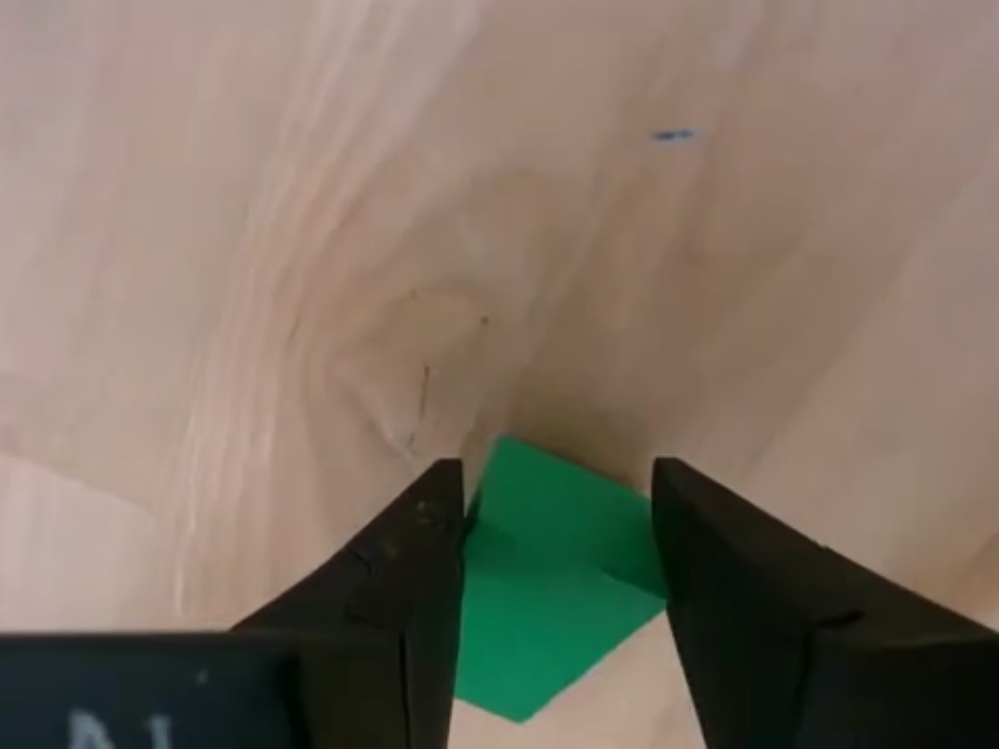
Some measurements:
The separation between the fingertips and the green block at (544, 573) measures 1.7 centimetres.
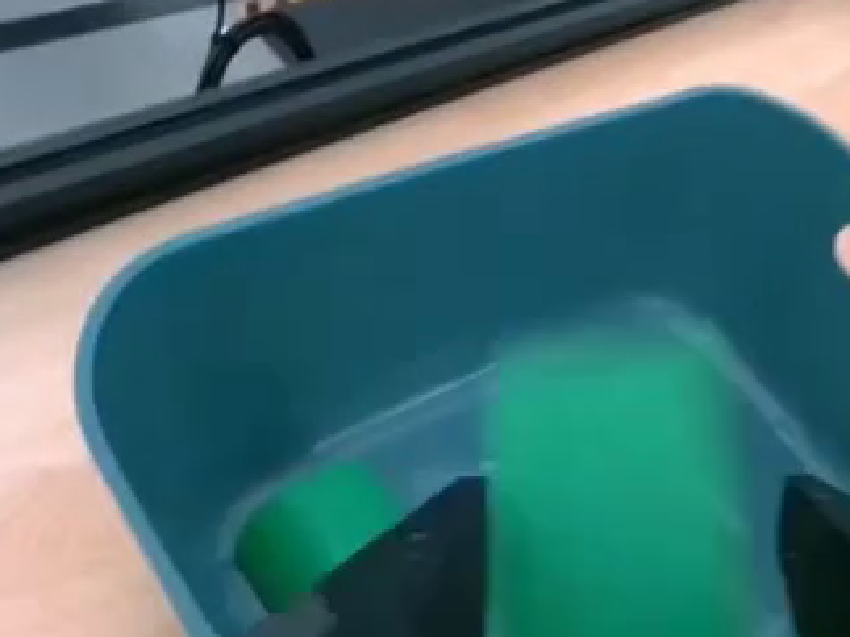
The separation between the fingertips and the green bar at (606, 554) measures 0.6 centimetres.
